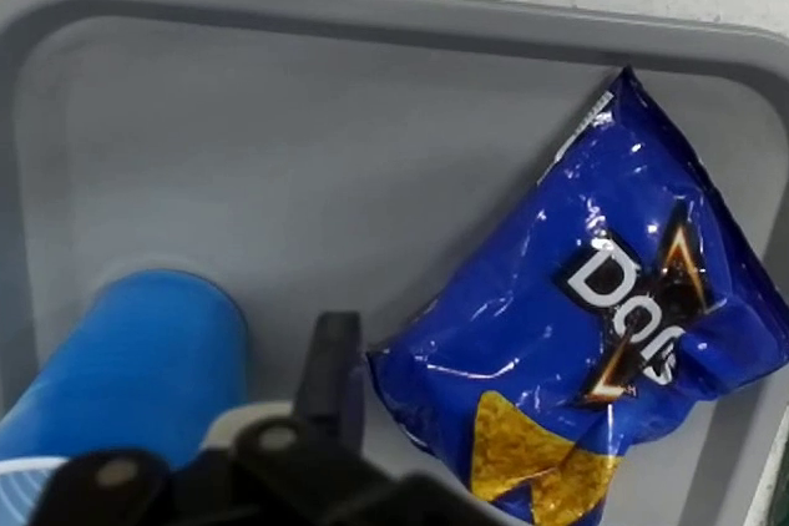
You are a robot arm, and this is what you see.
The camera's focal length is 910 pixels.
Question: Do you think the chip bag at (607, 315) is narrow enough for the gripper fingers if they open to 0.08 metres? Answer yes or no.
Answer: No.

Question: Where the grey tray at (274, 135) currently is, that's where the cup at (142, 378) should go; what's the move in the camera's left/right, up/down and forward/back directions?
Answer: 0.029 metres right, then 0.074 metres up, then 0.049 metres forward.

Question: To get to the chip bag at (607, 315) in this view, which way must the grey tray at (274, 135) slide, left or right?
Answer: Right.

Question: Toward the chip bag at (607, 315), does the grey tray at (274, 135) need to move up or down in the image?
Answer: Down.

